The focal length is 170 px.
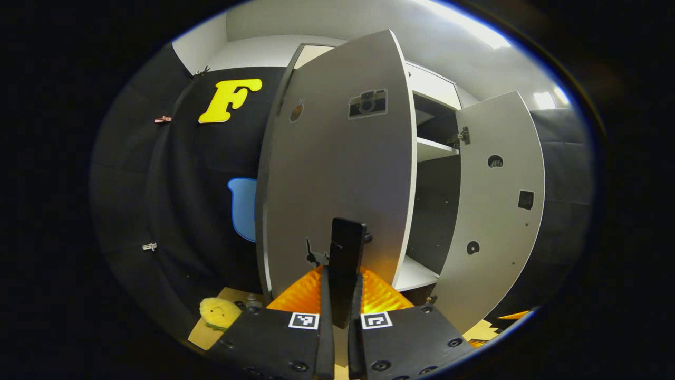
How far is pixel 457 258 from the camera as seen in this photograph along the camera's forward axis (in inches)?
14.05

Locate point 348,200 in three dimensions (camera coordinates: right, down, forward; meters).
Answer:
(0.013, 0.008, 0.164)

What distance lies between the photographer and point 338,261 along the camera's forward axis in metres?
0.12

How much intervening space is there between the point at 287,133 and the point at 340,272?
0.818 ft

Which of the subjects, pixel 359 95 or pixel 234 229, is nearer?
pixel 359 95

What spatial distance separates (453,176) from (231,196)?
2.788 feet

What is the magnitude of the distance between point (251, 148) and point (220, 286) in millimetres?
857

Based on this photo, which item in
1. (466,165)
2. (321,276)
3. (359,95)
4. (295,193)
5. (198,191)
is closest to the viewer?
(321,276)

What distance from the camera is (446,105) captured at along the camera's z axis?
14.69 inches

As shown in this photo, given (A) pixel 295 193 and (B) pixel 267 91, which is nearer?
(A) pixel 295 193

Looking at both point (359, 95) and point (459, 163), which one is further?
point (459, 163)

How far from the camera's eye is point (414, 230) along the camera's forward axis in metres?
0.63

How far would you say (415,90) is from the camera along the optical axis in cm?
35.4

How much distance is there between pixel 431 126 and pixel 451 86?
212 millimetres

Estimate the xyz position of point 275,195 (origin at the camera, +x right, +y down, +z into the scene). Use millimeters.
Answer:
(-102, 5, 273)

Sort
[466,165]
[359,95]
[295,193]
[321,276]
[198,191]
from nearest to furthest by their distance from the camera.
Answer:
[321,276], [359,95], [295,193], [466,165], [198,191]

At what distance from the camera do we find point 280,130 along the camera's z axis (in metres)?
0.28

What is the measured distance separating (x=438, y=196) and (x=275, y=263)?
0.53m

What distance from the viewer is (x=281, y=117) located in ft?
0.94

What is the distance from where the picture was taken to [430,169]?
0.55 m

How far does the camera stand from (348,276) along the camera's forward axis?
11.4 centimetres

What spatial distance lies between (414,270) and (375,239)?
52.6 cm

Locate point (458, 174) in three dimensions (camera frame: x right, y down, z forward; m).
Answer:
(0.363, -0.061, 0.402)
